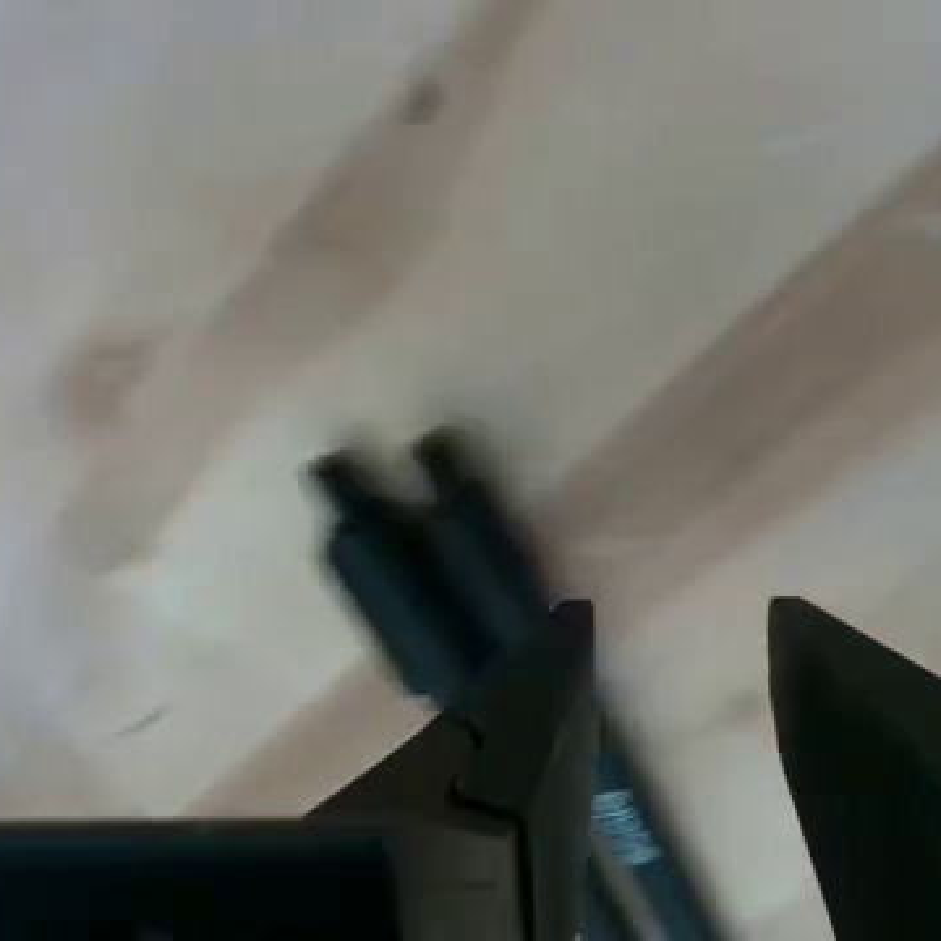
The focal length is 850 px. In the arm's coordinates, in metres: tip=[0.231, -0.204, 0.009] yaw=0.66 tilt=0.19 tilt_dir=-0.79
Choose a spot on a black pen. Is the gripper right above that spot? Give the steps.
Black pen: pixel (479, 558)
Where the gripper would land: (663, 547)
Error right in the picture ≈ -0.026 m
Error up in the picture ≈ 0.005 m
Picture right, in the arm's axes = (cos(yaw), sin(yaw)) = (cos(0.66), sin(0.66)) = (0.790, 0.613)
Picture up, in the arm's axes = (-sin(yaw), cos(yaw)) = (-0.613, 0.790)
Move = error right * picture right + error up * picture up = -0.026 * (0.790, 0.613) + 0.005 * (-0.613, 0.790) = (-0.024, -0.012) m
Target = tip + move = (0.231, -0.204) + (-0.024, -0.012) = (0.207, -0.216) m
Distance to move = sqrt((-0.024)^2 + (-0.012)^2) = 0.027 m
Lined up (within 0.02 m)? 0.027 >= 0.02, so no
